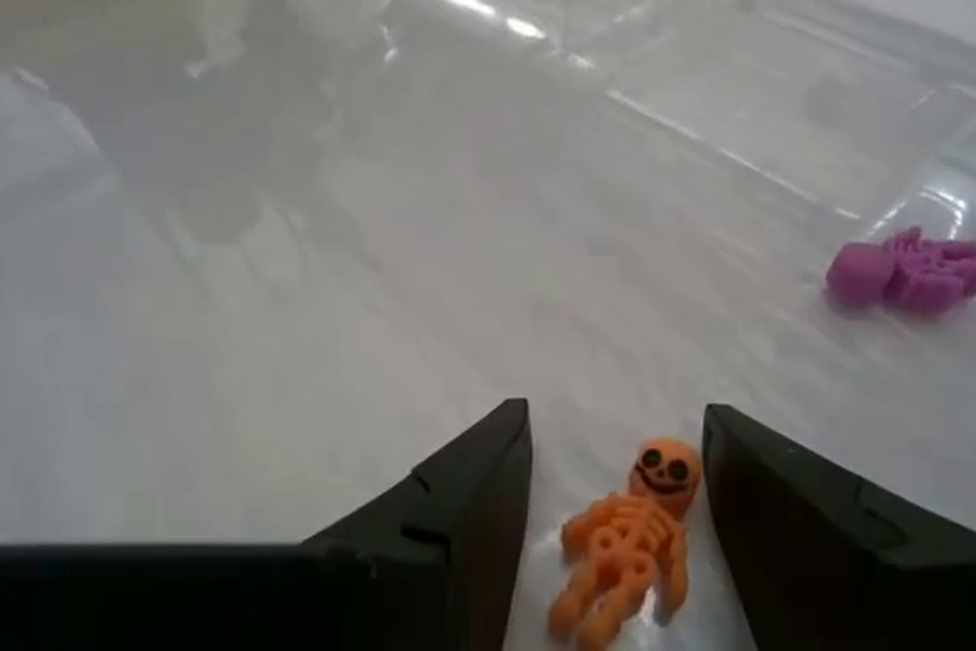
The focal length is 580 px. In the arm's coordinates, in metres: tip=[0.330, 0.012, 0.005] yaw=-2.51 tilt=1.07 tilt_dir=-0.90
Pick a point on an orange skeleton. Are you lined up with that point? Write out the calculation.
Orange skeleton: at (629, 532)
Where the gripper would land if lowered vertically: (618, 450)
Offset right in the picture ≈ 0.001 m
Offset up in the picture ≈ -0.021 m
Picture right, in the arm's axes = (cos(yaw), sin(yaw)) = (cos(-2.51), sin(-2.51)) = (-0.807, -0.590)
Picture up, in the arm's axes = (-sin(yaw), cos(yaw)) = (0.590, -0.807)
Move = offset right · picture right + offset up · picture up = 0.001 · (-0.807, -0.590) + (-0.021) · (0.590, -0.807) = (-0.013, 0.016) m
New position = tip + move = (0.330, 0.012) + (-0.013, 0.016) = (0.317, 0.028) m
Distance to move = √((-0.013)² + 0.016²) = 0.021 m
Lined up (within 0.02 m)? 0.021 ≥ 0.02, so no
